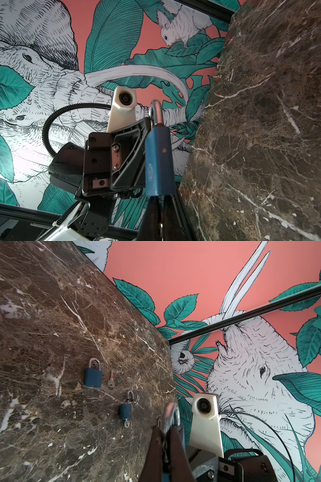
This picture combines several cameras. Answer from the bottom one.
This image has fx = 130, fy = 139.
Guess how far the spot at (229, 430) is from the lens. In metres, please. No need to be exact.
0.70 m
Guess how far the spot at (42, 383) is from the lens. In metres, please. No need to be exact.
0.23 m
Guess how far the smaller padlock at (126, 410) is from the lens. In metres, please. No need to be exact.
0.37 m
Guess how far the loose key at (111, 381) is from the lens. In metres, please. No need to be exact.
0.36 m
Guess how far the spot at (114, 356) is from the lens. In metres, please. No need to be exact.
0.40 m
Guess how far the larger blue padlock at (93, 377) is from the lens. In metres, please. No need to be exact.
0.30 m
